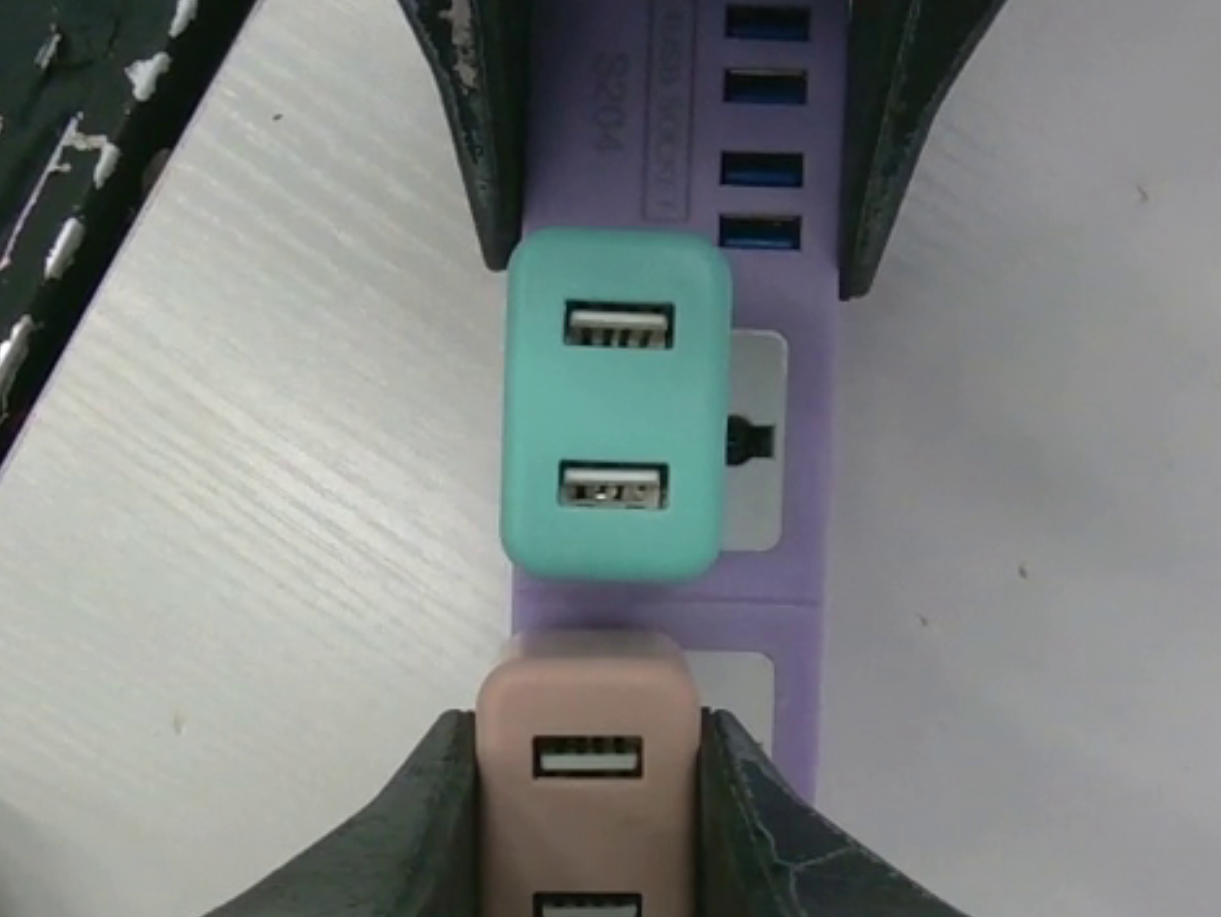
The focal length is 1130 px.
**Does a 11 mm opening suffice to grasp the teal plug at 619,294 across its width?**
no

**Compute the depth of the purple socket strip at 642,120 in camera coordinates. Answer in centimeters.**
roughly 16.7 cm

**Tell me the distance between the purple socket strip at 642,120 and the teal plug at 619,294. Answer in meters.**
roughly 0.057 m

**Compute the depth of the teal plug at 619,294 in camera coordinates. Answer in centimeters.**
roughly 12.5 cm

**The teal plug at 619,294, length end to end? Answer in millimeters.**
roughly 39 mm

